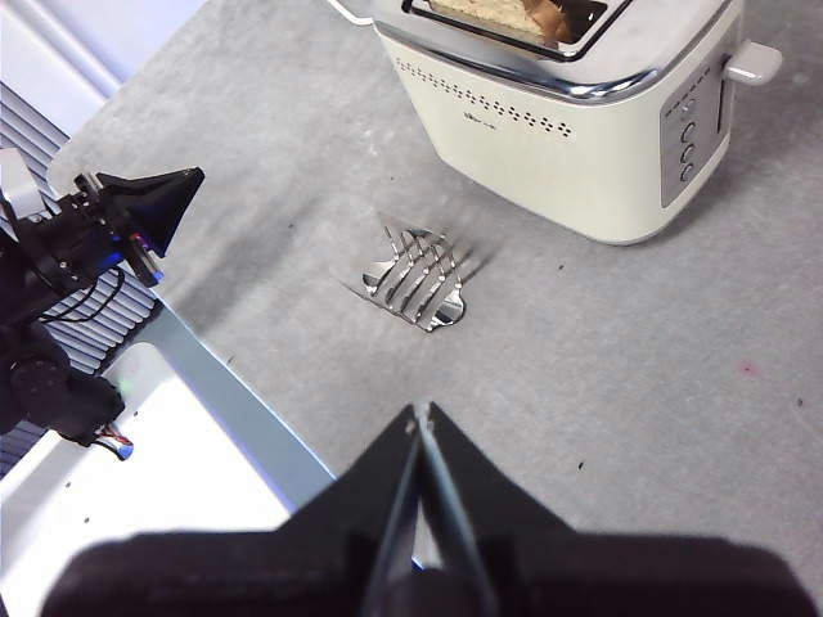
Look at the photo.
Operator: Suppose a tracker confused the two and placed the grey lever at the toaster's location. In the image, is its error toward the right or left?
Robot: left
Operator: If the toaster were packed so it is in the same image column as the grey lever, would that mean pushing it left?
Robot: no
